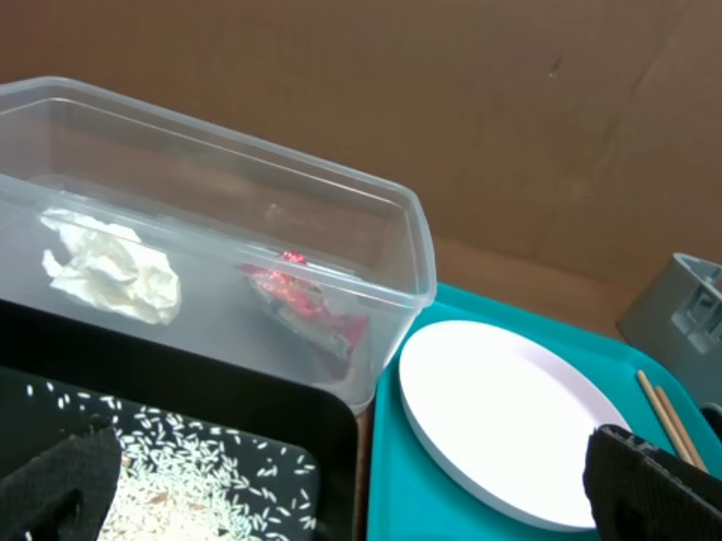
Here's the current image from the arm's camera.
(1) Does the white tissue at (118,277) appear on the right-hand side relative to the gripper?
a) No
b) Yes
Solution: a
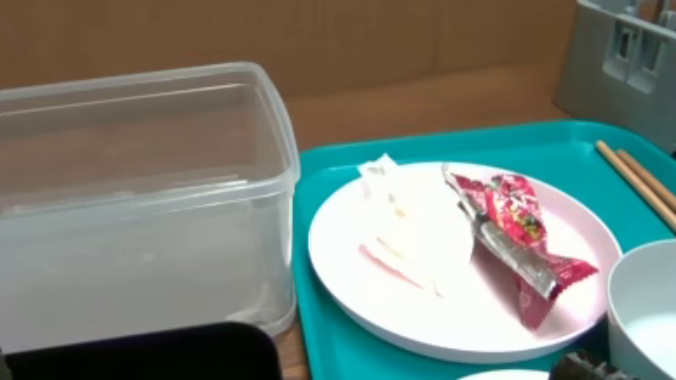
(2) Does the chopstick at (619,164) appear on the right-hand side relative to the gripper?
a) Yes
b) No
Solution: a
